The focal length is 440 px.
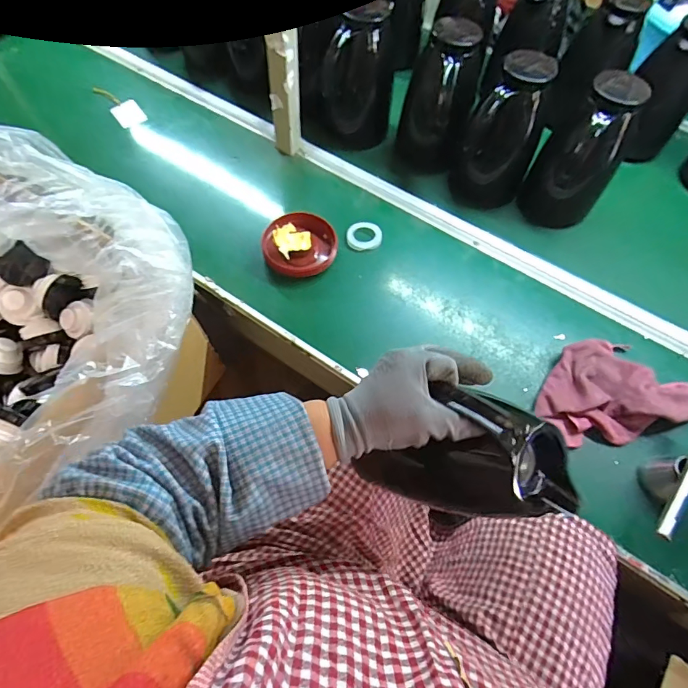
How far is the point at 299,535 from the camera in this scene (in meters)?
0.476

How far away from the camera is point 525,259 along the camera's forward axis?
0.769 metres

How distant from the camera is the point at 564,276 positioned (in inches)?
29.71

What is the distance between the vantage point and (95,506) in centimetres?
26.7

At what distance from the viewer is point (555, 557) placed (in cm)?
50.3

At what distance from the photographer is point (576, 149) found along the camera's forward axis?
687 millimetres

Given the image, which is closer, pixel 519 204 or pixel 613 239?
pixel 519 204

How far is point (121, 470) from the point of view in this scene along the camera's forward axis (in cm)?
28.9

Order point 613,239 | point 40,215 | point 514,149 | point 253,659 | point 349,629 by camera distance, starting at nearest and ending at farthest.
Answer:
point 253,659 → point 349,629 → point 40,215 → point 514,149 → point 613,239

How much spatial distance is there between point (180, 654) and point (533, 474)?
1.033 ft

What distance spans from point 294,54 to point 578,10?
2.596 ft

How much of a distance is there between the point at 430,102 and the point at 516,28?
0.268 m

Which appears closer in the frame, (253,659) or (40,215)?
(253,659)

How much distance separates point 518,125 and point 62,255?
749 mm

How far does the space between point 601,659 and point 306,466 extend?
405 mm

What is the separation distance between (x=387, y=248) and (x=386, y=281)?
64 mm

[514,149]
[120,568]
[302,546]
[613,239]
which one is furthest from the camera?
[613,239]

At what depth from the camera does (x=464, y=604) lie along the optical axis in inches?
19.36

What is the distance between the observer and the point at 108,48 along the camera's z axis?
1026 millimetres

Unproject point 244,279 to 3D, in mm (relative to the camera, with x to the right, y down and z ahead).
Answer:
(-168, -107, 735)

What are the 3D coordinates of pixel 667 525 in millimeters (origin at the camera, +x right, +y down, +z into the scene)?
(376, 212, 517)

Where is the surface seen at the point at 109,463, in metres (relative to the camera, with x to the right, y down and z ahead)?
(-0.160, 0.082, 0.290)

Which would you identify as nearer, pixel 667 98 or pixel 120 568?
pixel 120 568
